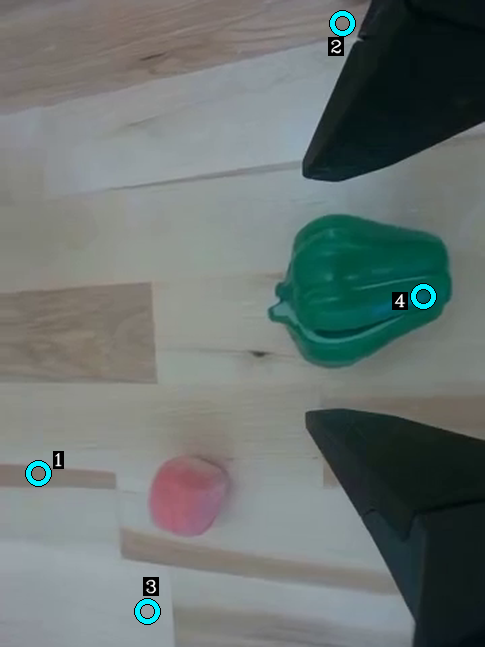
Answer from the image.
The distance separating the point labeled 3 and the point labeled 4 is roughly 19 cm.
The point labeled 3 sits 21 cm from the camera.
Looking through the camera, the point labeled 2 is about 17 cm away.
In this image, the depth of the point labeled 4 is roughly 14 cm.
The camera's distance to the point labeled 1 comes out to 22 cm.
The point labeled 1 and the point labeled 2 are 24 cm apart.
